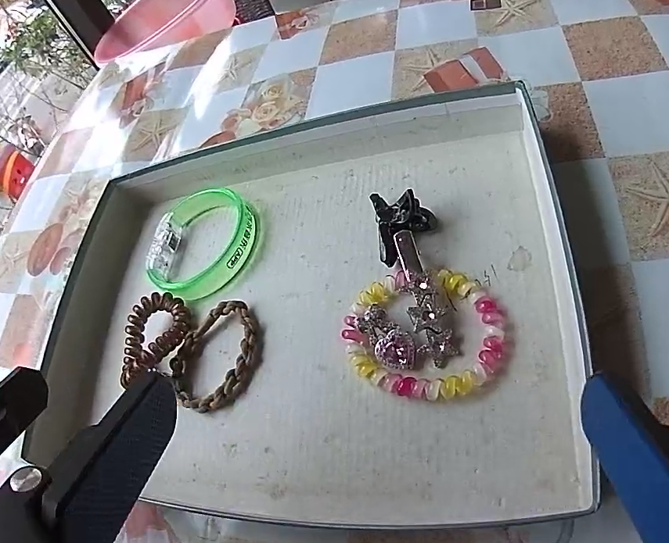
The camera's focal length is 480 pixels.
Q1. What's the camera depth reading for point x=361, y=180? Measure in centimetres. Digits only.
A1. 27.5

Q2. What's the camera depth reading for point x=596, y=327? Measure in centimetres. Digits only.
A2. 18.6

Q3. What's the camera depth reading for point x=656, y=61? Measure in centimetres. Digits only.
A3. 23.6

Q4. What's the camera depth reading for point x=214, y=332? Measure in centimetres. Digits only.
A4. 25.7

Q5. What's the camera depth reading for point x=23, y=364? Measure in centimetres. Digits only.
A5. 31.0

